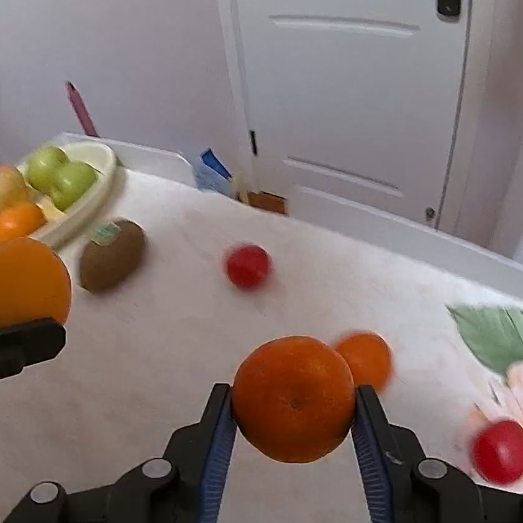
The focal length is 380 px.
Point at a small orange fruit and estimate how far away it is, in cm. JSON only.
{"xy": [294, 391], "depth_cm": 10.2}
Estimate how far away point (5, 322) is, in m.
0.122
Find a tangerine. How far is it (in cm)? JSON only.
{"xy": [367, 354], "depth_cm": 18.7}
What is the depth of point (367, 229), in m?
0.260
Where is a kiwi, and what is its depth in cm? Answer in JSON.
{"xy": [111, 256], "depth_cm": 25.2}
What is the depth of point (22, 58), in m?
0.591
